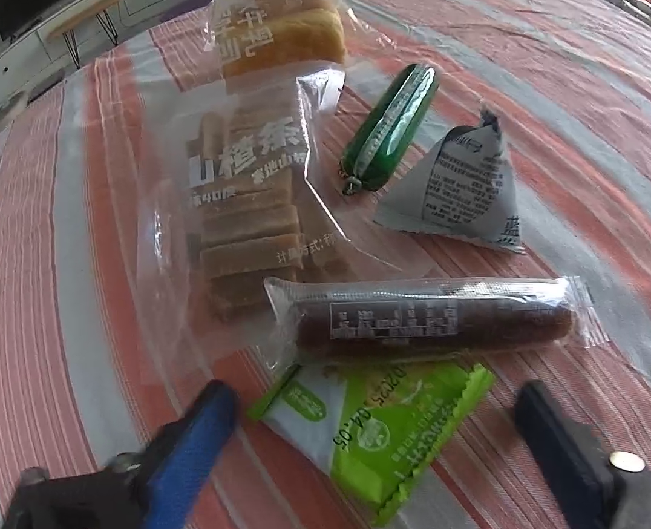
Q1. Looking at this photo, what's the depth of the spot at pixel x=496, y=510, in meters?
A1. 0.087 m

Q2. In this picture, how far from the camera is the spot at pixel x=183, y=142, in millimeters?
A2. 159 mm

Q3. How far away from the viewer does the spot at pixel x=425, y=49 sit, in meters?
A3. 0.223 m

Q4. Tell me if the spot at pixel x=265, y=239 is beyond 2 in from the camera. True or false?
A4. true

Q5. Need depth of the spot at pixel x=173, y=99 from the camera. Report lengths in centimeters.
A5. 22.2 cm

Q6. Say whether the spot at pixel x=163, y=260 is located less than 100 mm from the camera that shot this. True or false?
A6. false

